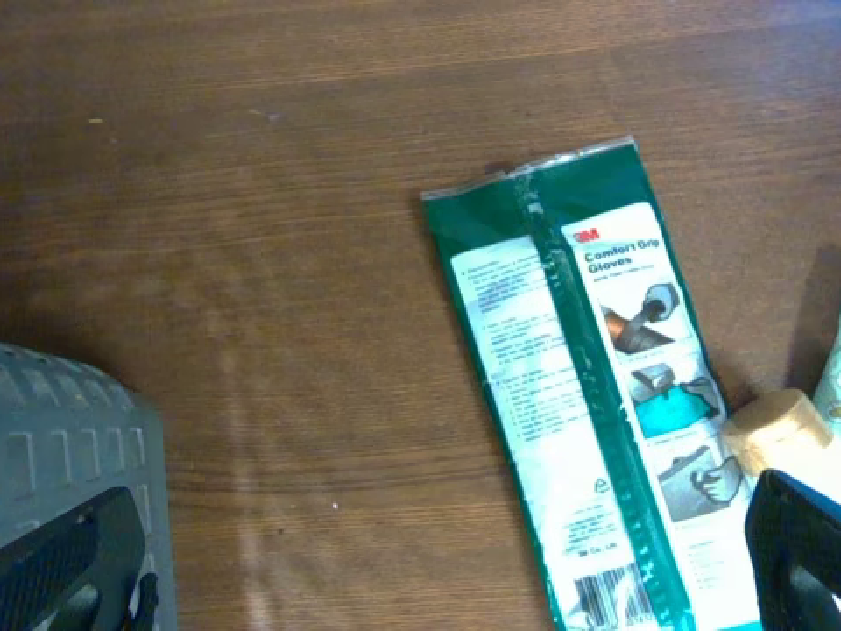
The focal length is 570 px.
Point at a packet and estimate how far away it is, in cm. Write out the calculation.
Position in the image: (563, 279)
Edges: (501, 436), (708, 371)
Apparent size = √((708 - 501)² + (436 - 371)²) = 217 px
Real size ≈ 12.6 cm
Depth = focal length · real size / apparent size = 570 · 12.6 / 217 = 33.1 cm
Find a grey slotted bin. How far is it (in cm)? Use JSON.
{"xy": [11, 430], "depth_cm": 21.6}
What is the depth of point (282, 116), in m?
0.386
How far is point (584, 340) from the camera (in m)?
0.335
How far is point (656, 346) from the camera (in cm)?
33.1
